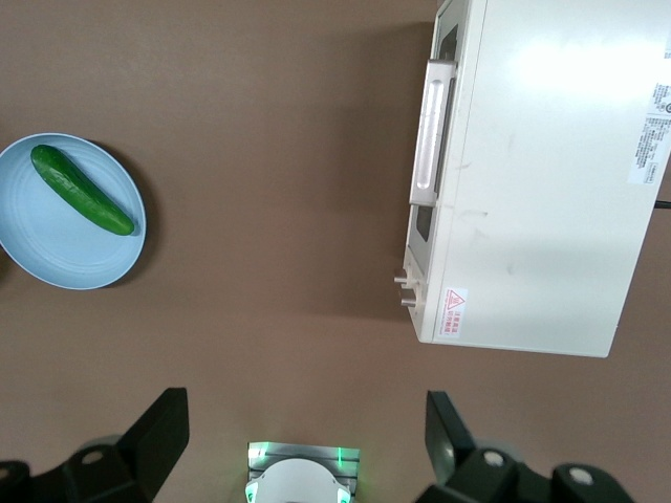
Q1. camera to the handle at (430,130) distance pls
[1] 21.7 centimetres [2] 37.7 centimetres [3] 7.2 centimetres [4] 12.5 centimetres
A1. [2]

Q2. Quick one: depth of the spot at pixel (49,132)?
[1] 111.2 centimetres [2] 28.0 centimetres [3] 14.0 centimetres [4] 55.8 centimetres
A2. [4]

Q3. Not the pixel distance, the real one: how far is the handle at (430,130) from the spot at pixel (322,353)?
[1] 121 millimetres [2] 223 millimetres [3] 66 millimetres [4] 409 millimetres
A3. [4]

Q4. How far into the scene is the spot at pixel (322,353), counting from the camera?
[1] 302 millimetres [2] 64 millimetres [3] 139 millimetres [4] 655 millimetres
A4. [4]

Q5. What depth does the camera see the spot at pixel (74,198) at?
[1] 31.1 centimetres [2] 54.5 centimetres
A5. [2]

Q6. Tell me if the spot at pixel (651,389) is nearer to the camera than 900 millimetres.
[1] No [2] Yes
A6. [2]

